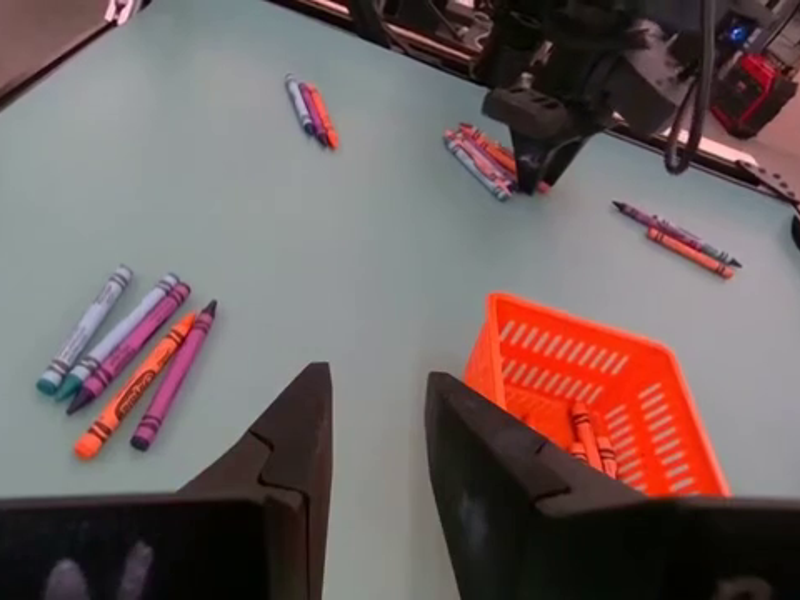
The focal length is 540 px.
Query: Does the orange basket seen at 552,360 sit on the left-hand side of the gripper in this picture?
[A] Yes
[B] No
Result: [B] No
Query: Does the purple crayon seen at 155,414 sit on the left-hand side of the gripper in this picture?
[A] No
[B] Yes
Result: [B] Yes
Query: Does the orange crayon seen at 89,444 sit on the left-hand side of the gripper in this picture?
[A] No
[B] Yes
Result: [B] Yes
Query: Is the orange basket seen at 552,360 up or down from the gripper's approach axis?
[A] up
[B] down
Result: [B] down
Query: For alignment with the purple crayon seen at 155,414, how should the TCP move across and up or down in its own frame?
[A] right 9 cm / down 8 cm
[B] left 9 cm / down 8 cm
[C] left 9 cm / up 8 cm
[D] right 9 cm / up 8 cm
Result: [B] left 9 cm / down 8 cm
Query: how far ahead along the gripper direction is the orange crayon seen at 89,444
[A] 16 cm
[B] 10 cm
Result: [B] 10 cm
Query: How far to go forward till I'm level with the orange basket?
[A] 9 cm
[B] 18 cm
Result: [B] 18 cm
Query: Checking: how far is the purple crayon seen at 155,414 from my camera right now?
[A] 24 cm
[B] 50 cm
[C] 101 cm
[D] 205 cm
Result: [A] 24 cm
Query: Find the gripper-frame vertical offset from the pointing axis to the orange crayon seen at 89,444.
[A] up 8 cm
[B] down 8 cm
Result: [B] down 8 cm
